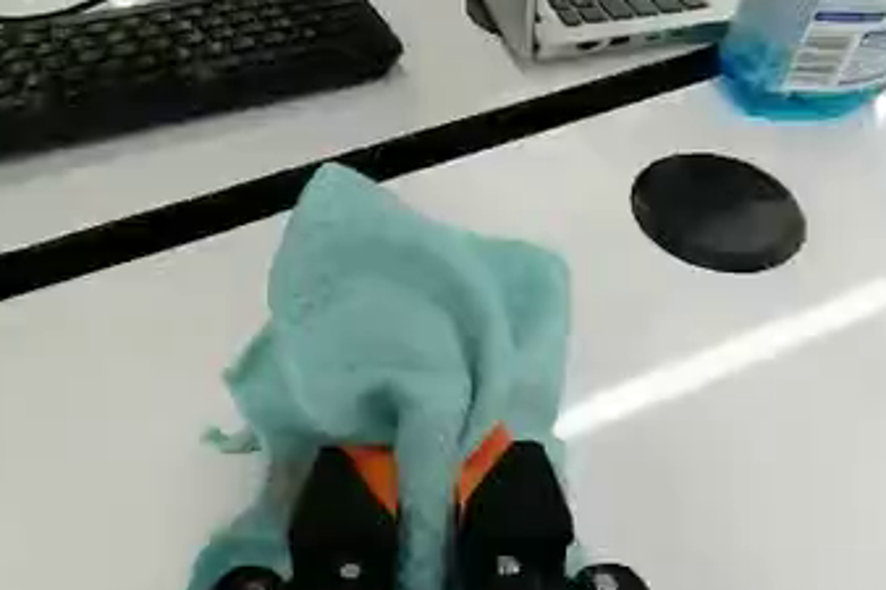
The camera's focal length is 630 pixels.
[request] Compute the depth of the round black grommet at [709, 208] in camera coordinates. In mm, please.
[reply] About 333 mm.
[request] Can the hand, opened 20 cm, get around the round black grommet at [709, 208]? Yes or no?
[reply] Yes
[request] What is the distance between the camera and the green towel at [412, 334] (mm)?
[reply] The green towel at [412, 334] sits about 150 mm away.
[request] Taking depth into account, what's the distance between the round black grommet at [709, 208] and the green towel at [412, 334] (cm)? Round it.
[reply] Somewhere around 25 cm.
